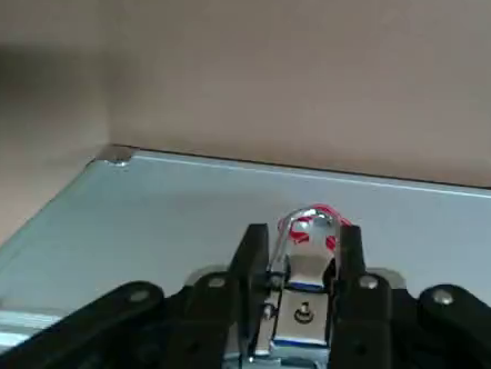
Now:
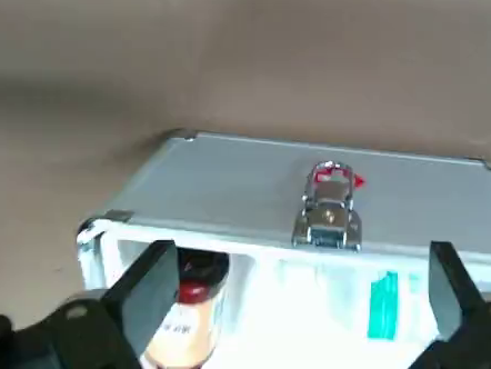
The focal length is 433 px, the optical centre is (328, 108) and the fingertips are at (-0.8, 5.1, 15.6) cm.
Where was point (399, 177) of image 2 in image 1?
[403, 221]
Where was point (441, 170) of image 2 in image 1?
[461, 208]
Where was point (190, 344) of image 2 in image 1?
out of view
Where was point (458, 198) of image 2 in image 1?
[489, 256]
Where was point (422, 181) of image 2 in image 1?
[436, 227]
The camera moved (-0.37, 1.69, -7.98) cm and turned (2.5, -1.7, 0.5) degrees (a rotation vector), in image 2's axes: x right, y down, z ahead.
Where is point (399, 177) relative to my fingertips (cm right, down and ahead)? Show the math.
Match in image 1: (403, 221)
Lens distortion: small
With the camera's turn undone = (403, 221) rotated by (-2.5, 1.7, -0.5) degrees = (418, 241)
Disparity in y = 241 - 177 = 64 px
Pixels from centre = 241 - 108 = 133 px
Depth = (focal length · move down - pixels from centre · move ahead) / disparity = (433 · 1.69 - 133 · (-7.98)) / 64 = (731.77 - (-1061.34)) / 64 = 1793.11 / 64 = 28.0 cm
Right of the camera = (x - centre x) · depth / focal length = (399 - 328) · 28.0 / 433 = 4.6 cm
Down from the camera = (y - centre y) · depth / focal length = (177 - 108) · 28.0 / 433 = 4.5 cm
Offset = (right, down, depth) - fingertips = (4.6, 4.5, 28.0) - (-0.8, 5.1, 15.6) = (5.4, -0.6, 12.4) cm
Between the fingers? no
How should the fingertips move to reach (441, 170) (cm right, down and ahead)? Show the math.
Match in image 1: (461, 208)
Lens distortion: small
With the camera's turn undone = (461, 208) rotated by (-2.5, 1.7, -0.5) degrees = (478, 228)
Disparity in y = 228 - 170 = 58 px
Pixels from centre = 228 - 108 = 120 px
Depth = (focal length · move down - pixels from centre · move ahead) / disparity = (433 · 1.69 - 120 · (-7.98)) / 58 = (731.77 - (-957.6)) / 58 = 1689.37 / 58 = 29.1 cm
Right of the camera = (x - centre x) · depth / focal length = (441 - 328) · 29.1 / 433 = 7.6 cm
Down from the camera = (y - centre y) · depth / focal length = (170 - 108) · 29.1 / 433 = 4.2 cm
Offset = (right, down, depth) - fingertips = (7.6, 4.2, 29.1) - (-0.8, 5.1, 15.6) = (8.4, -0.9, 13.5) cm
Between the fingers? no
